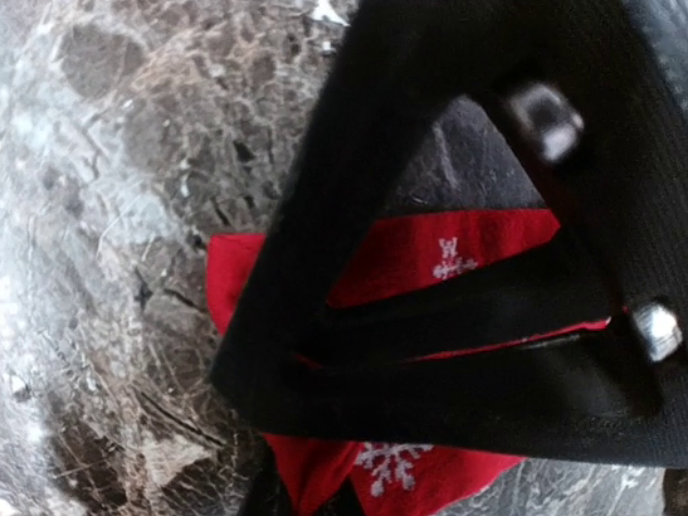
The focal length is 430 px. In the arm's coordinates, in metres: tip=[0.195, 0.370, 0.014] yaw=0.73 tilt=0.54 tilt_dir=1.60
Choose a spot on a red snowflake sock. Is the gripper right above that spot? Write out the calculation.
Red snowflake sock: pixel (404, 482)
Where the gripper would land: (292, 479)
Gap right in the picture ≈ 0.029 m
Gap up in the picture ≈ -0.004 m
Picture right, in the arm's axes = (cos(yaw), sin(yaw)) = (cos(0.73), sin(0.73)) = (0.745, 0.667)
Picture up, in the arm's axes = (-sin(yaw), cos(yaw)) = (-0.667, 0.745)
Move = gap right × picture right + gap up × picture up = 0.029 × (0.745, 0.667) + (-0.004) × (-0.667, 0.745) = (0.024, 0.016) m
Goal = tip + move = (0.195, 0.370) + (0.024, 0.016) = (0.219, 0.386) m
Distance to move = √(0.024² + 0.016²) = 0.029 m
Lined up (within 0.02 m)? 0.029 ≥ 0.02, so no
